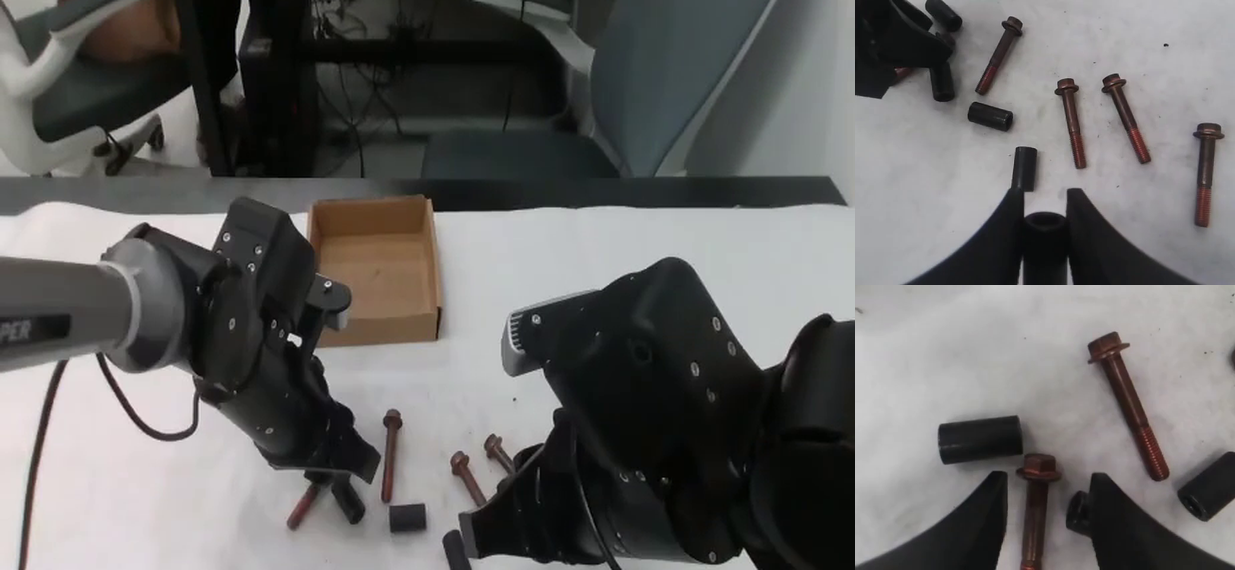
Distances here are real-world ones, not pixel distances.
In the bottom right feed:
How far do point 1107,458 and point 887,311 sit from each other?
125 millimetres

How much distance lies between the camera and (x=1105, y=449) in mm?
147

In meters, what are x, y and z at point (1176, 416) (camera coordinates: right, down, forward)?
(0.067, 0.001, 0.153)

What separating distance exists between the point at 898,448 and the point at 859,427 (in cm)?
1.9

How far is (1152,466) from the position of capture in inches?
5.60

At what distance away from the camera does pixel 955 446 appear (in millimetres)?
123

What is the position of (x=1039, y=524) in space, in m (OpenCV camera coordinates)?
(-0.003, 0.050, 0.134)

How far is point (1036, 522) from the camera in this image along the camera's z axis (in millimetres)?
133

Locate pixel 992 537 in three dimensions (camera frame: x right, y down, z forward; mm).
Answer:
(-17, 39, 94)

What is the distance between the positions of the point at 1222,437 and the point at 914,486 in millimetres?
156

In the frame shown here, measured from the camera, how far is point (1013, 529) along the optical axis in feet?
0.460

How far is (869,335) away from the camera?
0.440 feet

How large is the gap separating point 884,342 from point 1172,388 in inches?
5.59

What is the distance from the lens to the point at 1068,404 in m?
0.146

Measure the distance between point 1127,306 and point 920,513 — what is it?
0.142 metres

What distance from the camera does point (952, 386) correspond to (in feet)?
0.454

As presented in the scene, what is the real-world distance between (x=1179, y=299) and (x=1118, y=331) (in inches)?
1.50

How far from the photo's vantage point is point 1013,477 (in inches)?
5.55
